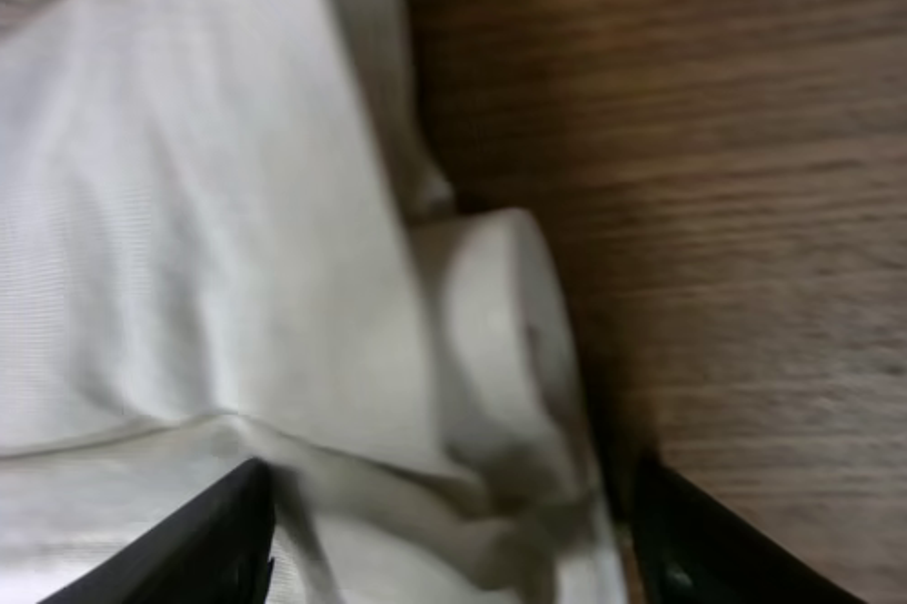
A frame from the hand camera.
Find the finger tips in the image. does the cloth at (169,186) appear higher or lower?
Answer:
higher
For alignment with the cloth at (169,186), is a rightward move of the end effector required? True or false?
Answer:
false
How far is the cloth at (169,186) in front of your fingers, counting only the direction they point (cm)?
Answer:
1.3 centimetres
